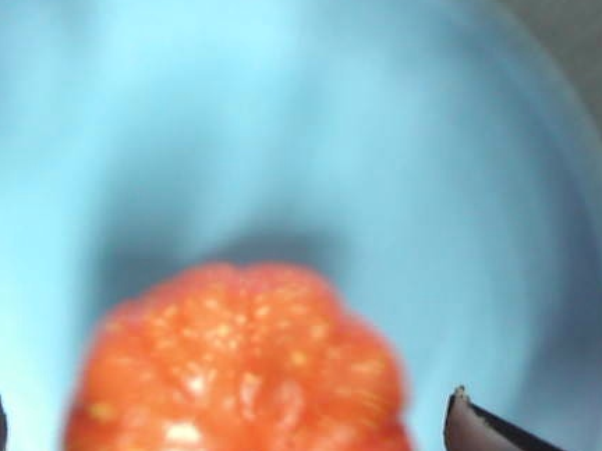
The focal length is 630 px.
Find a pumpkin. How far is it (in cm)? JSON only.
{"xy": [238, 433], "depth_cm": 12.8}
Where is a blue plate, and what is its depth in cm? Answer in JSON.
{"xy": [190, 139], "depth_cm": 18.0}
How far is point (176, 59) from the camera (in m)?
0.174
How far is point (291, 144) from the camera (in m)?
0.179
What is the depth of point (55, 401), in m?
0.181
